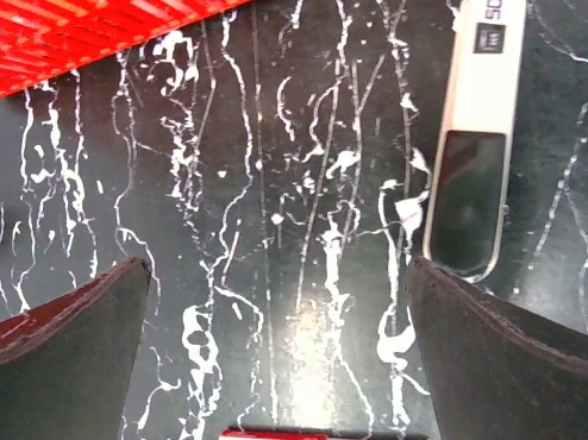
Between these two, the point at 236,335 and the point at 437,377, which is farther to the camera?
the point at 236,335

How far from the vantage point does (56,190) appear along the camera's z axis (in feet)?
1.162

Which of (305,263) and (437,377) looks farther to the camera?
(305,263)

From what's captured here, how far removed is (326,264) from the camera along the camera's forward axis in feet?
0.915

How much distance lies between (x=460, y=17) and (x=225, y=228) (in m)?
0.186

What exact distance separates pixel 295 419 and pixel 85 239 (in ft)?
0.651

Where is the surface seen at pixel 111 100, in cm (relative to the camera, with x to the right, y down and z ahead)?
(-13.4, -8.8, 33.7)

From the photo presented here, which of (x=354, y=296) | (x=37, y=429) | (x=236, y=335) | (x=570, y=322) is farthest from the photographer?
(x=236, y=335)

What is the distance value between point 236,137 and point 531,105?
0.562 feet

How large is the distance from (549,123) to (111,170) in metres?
0.282

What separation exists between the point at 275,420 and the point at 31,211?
24.8 centimetres

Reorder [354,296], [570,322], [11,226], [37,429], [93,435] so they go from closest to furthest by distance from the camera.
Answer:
[37,429] → [93,435] → [570,322] → [354,296] → [11,226]

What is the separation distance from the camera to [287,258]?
11.32 inches

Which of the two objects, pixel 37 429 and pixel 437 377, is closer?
pixel 37 429

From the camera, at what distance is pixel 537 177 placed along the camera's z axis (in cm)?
24.1

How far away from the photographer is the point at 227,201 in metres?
0.302

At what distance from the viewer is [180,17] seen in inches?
11.36

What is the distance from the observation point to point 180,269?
0.314 m

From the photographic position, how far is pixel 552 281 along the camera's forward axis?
9.36 inches

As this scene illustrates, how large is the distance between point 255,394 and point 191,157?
6.27 inches

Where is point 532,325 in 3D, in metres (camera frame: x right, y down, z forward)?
(0.046, 0.020, 0.091)

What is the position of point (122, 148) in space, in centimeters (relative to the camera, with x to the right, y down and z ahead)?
(-12.4, -5.2, 33.3)

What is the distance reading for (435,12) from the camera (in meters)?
0.259
